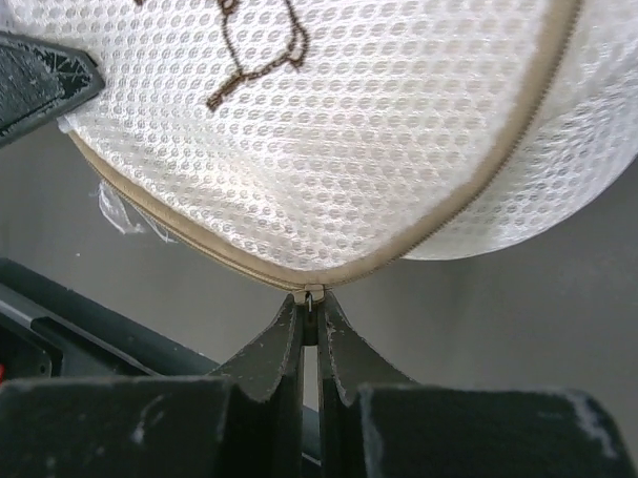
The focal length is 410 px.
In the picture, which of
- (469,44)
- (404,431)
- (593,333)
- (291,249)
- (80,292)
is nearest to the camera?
(404,431)

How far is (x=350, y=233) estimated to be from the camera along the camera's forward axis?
4.49 inches

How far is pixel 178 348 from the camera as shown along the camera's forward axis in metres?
0.268

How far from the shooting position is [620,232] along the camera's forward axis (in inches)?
6.01

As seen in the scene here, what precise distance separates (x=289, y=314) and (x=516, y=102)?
0.078 meters

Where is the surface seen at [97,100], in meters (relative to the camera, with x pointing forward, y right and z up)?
(0.137, -0.074, 0.046)

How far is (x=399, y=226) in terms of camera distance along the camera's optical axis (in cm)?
10.9

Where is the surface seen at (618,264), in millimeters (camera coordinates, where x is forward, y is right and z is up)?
(153, 114, -10)

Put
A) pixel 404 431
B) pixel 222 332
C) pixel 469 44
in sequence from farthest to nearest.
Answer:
pixel 222 332, pixel 469 44, pixel 404 431

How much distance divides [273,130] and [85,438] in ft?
0.313

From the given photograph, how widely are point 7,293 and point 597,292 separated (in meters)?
0.432

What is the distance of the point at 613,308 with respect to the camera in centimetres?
15.4

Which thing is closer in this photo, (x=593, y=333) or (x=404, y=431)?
(x=404, y=431)

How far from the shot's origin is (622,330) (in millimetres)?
153

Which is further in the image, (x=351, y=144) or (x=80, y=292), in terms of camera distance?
(x=80, y=292)

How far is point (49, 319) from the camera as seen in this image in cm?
33.4

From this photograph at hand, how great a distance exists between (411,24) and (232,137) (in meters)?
0.056

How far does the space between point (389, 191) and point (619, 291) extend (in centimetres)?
11.1

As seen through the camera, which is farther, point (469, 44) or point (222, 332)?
point (222, 332)

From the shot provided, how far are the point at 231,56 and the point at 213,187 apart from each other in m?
0.038

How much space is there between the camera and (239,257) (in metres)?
0.126

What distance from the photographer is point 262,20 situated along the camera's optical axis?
110 mm

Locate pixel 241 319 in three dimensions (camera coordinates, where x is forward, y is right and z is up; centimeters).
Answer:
(23.8, -4.5, -4.7)
